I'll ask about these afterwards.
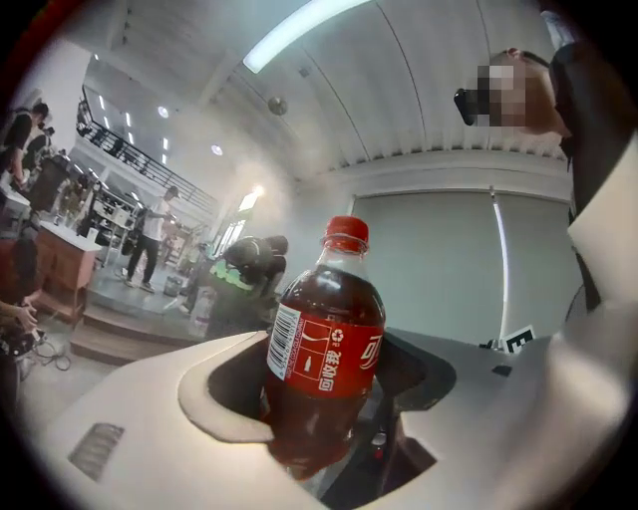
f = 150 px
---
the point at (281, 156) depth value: 1.94 m
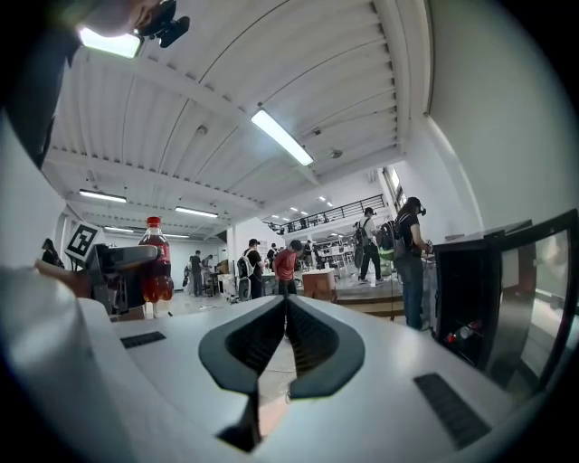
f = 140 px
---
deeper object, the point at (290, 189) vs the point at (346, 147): The point at (290, 189)
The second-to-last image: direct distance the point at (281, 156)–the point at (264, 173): 0.36 m
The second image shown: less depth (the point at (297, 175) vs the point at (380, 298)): The point at (380, 298)
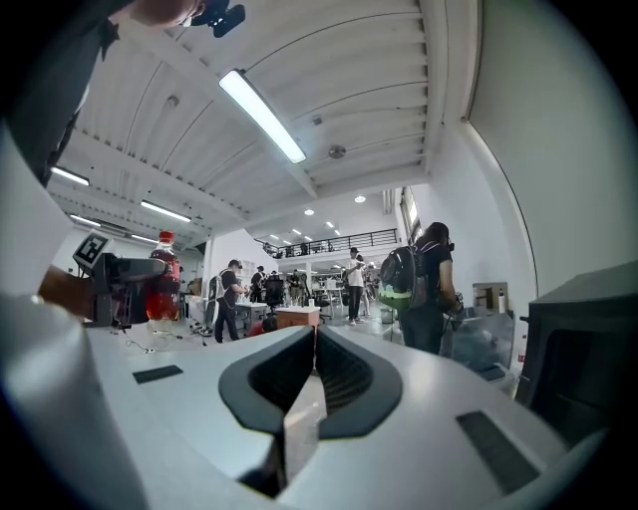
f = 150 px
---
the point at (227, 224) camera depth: 3.48 m
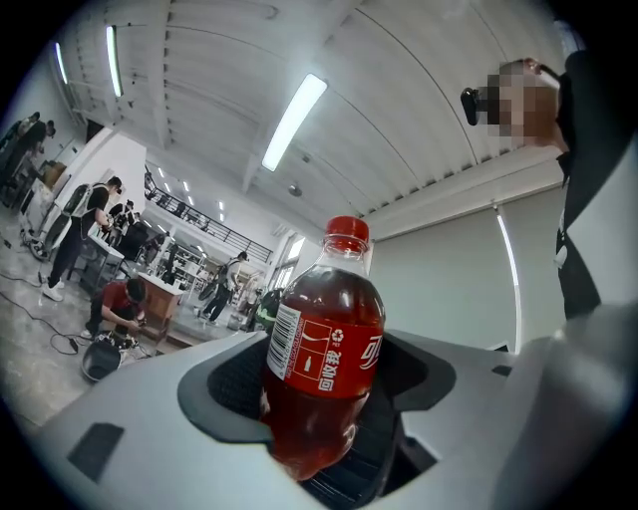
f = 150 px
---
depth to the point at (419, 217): 1.60 m
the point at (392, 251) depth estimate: 1.91 m
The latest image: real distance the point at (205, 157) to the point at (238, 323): 3.26 m
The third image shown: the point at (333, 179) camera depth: 2.33 m
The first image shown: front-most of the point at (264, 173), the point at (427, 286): The point at (427, 286)
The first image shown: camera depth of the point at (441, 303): 1.06 m
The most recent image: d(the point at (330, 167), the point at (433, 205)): 1.31 m
